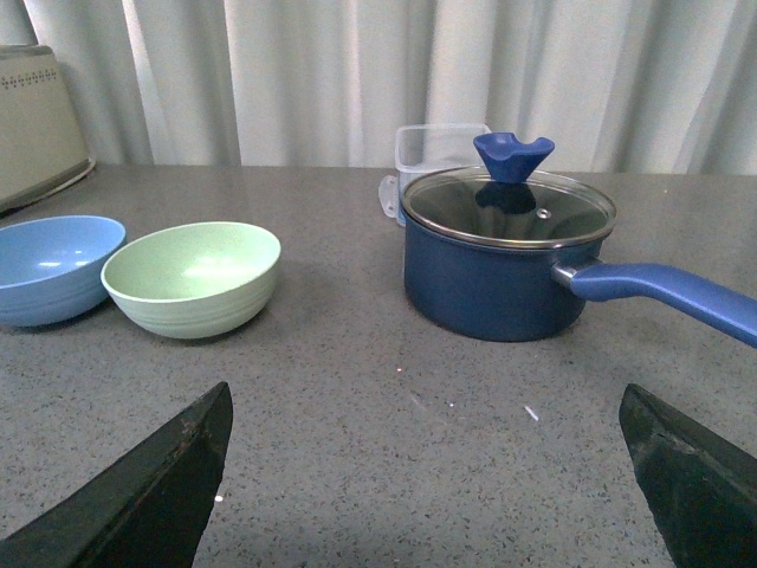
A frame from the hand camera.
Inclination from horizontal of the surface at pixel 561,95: 86 degrees
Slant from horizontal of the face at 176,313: 78 degrees
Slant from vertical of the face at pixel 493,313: 3 degrees
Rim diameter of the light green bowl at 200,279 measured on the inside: 126 mm
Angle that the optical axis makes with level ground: 30 degrees
